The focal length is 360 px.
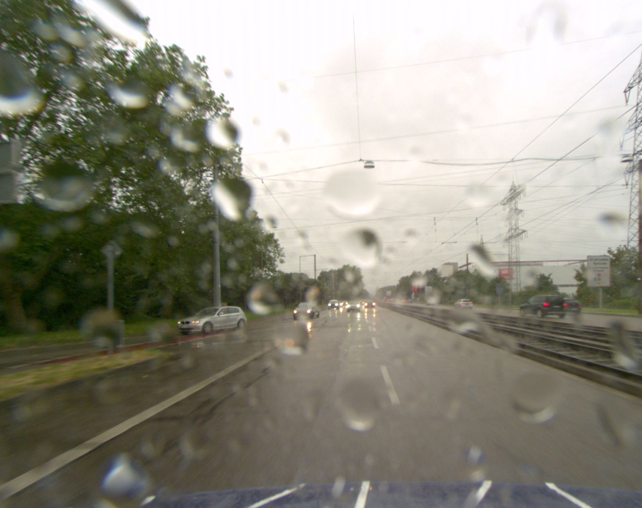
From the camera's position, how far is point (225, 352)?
479 inches

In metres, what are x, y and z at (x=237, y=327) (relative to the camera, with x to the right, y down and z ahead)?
(-4.59, 4.31, 21.18)

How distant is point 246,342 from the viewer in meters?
14.9

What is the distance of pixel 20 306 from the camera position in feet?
68.1

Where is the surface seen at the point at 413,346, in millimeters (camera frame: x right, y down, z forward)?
(3206, 3102, 11532)

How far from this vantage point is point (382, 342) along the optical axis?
1263cm

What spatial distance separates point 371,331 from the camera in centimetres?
1686

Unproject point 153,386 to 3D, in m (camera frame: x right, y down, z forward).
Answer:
(-3.37, 2.76, 7.63)

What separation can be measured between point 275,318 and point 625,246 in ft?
160

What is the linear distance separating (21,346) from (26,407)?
42.9 ft

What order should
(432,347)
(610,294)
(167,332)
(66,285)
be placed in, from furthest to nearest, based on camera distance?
1. (610,294)
2. (66,285)
3. (167,332)
4. (432,347)

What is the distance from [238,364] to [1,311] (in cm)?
1569

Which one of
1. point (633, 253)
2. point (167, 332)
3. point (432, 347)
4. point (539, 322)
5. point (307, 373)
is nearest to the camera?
point (307, 373)

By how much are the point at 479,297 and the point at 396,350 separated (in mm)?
68420

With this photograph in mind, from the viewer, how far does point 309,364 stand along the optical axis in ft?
29.7

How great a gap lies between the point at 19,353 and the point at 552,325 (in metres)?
24.5

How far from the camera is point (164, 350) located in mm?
13649

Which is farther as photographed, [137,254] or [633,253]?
[633,253]

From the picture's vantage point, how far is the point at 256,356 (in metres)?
10.8

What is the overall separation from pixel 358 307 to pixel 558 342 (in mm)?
33556

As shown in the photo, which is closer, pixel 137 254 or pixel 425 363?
pixel 425 363

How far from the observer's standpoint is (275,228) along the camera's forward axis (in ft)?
120
